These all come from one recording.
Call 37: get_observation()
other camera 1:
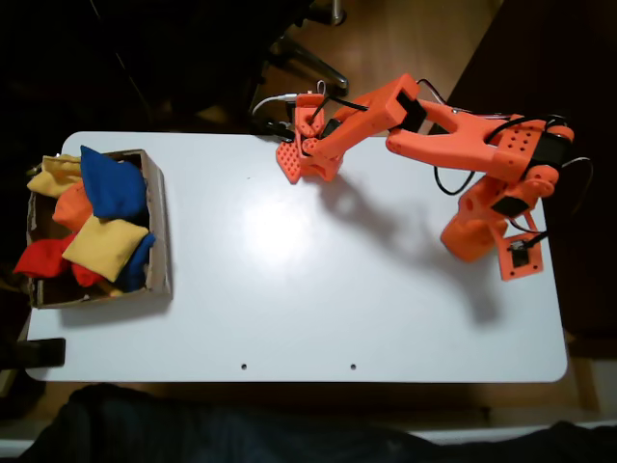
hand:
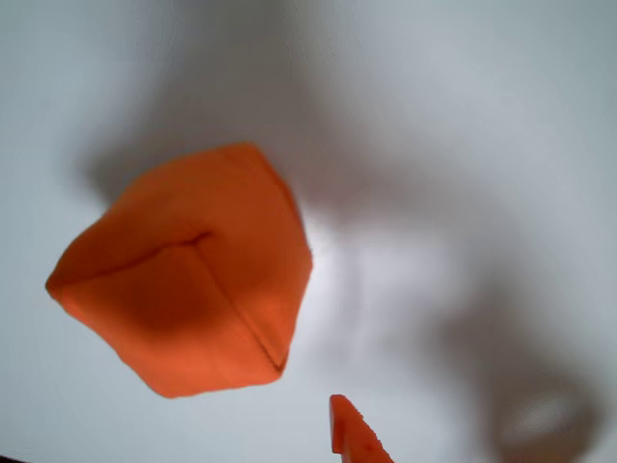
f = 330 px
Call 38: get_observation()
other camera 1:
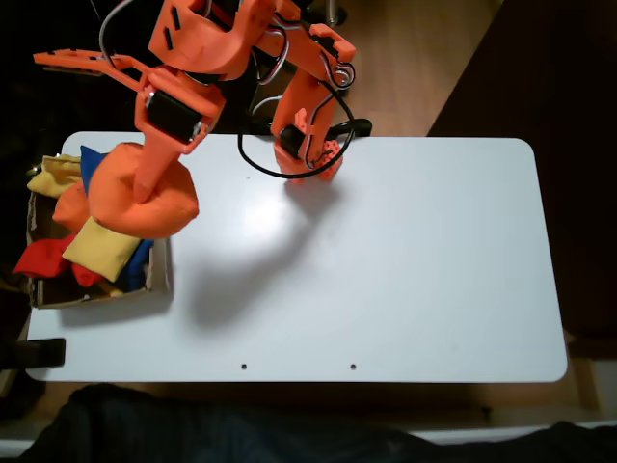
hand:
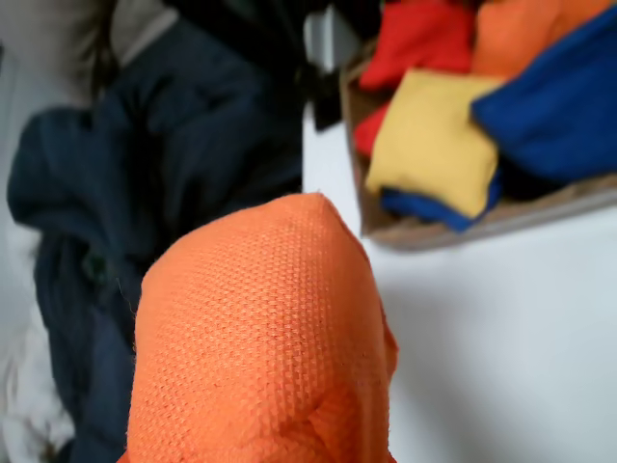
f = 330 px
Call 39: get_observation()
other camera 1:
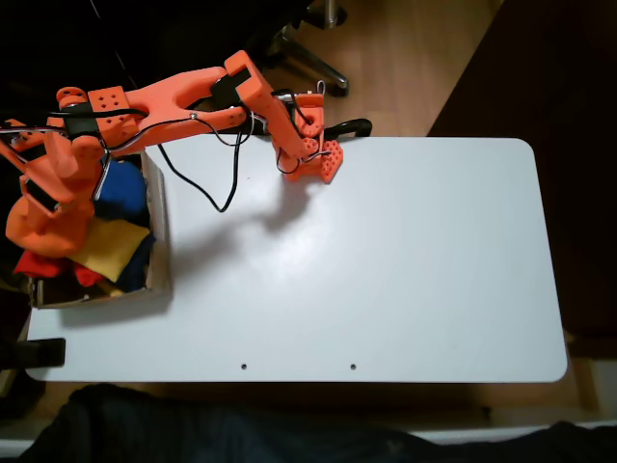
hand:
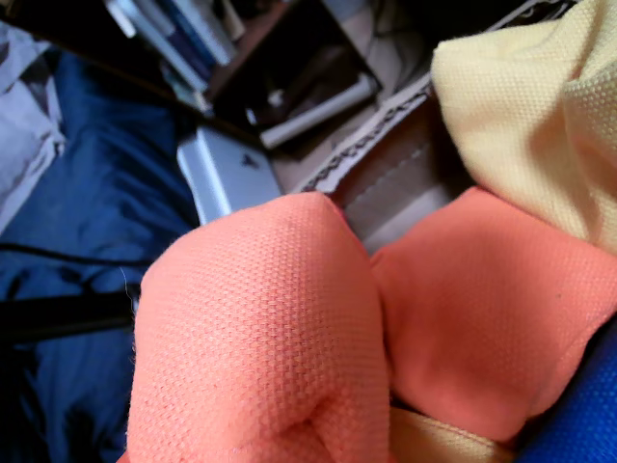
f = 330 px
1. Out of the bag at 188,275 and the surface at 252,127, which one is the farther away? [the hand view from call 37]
The surface at 252,127.
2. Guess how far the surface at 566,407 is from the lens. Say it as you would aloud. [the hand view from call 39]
Seven centimetres.
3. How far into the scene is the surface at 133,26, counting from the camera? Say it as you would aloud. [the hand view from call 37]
Thirteen centimetres.
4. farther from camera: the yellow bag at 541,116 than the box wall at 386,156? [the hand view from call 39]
No.
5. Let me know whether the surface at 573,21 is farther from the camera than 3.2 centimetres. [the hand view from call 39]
Yes.
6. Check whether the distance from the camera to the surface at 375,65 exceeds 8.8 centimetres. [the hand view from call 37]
Yes.
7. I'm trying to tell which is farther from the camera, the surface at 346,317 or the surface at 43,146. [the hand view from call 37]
The surface at 346,317.
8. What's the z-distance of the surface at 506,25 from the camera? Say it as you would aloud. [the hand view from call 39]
Nine centimetres.
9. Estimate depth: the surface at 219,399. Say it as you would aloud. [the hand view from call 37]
Twenty-two centimetres.
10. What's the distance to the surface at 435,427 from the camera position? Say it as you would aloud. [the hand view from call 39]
Nine centimetres.
